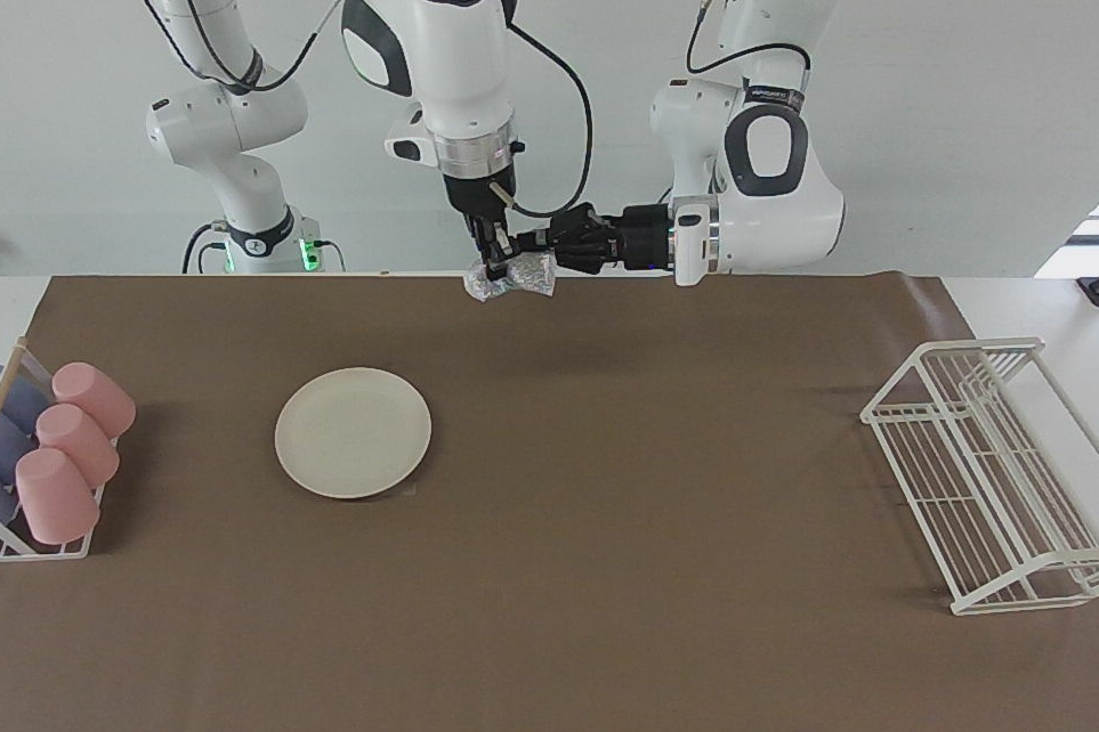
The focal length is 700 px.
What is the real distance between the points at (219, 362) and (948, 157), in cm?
187.5
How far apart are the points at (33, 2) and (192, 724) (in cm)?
146.9
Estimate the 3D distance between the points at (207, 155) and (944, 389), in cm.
112.7
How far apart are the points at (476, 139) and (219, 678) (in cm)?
67.9
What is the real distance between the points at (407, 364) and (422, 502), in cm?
25.3
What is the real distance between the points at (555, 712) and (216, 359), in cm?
74.0
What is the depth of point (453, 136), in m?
0.641
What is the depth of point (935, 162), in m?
1.841
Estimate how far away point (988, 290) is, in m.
1.259
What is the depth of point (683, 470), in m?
1.022
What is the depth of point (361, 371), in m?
1.086
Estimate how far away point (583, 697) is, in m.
0.840
